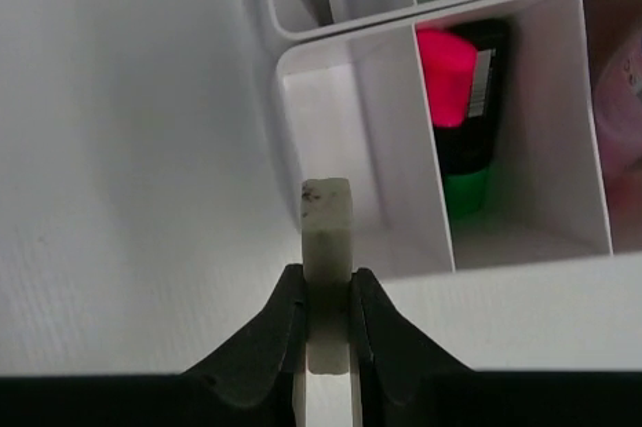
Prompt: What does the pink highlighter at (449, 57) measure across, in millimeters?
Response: Approximately 18mm.

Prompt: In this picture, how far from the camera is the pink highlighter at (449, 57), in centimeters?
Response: Roughly 19.6cm from the viewpoint.

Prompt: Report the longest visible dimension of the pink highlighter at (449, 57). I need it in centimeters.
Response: 3.7cm end to end.

